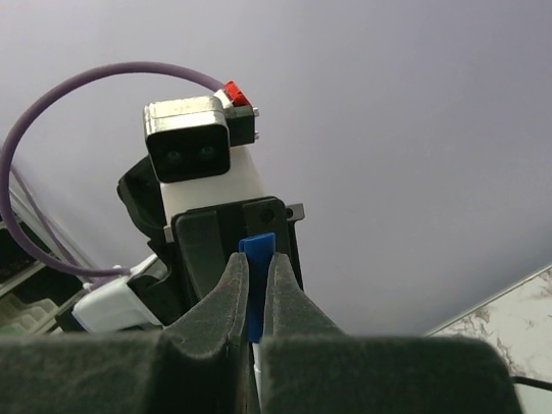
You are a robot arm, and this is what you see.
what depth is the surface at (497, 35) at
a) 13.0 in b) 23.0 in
b) 23.0 in

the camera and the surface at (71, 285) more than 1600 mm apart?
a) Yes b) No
a) Yes

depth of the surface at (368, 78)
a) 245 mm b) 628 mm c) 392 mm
b) 628 mm

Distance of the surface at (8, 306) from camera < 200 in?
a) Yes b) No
a) Yes

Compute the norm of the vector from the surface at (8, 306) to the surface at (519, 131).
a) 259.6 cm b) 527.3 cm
a) 259.6 cm

